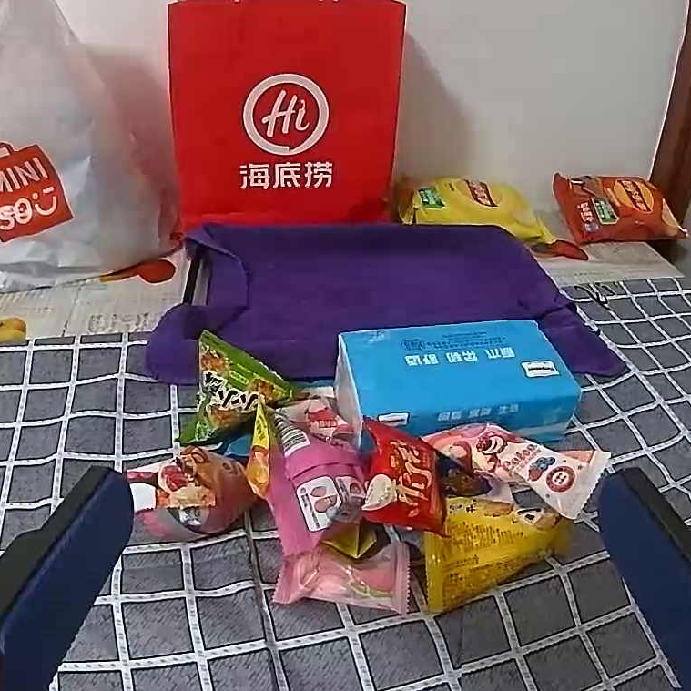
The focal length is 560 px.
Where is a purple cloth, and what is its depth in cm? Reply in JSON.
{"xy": [369, 281], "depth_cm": 55.6}
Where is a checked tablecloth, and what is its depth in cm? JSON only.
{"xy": [287, 682], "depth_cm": 23.5}
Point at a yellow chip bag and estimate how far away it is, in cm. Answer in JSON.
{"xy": [469, 204], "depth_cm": 64.7}
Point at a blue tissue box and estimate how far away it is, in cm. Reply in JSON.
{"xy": [455, 377], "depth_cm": 36.1}
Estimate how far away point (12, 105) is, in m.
0.395
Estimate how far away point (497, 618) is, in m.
0.267
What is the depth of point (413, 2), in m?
0.575
